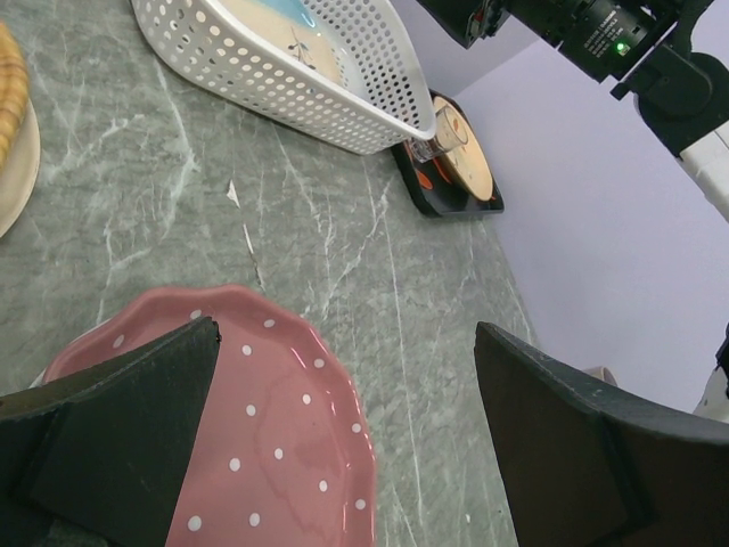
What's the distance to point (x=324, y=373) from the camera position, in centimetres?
29.0

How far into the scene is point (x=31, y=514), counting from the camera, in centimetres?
6.9

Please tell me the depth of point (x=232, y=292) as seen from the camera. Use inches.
9.9

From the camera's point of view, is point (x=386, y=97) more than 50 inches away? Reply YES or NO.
NO

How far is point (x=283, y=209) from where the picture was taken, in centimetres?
40.2

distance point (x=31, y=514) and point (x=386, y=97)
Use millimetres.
560

